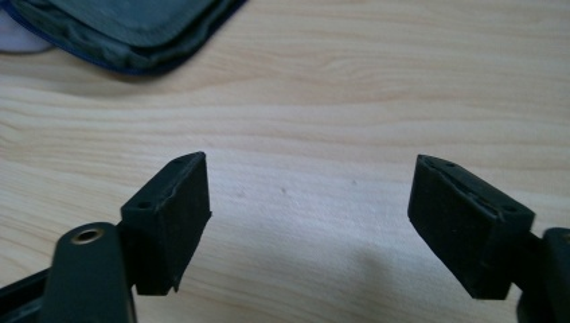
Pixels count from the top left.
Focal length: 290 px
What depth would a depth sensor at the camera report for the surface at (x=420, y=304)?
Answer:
about 107 mm
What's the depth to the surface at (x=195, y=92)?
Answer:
about 169 mm
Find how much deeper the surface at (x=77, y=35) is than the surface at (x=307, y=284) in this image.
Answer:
about 52 mm
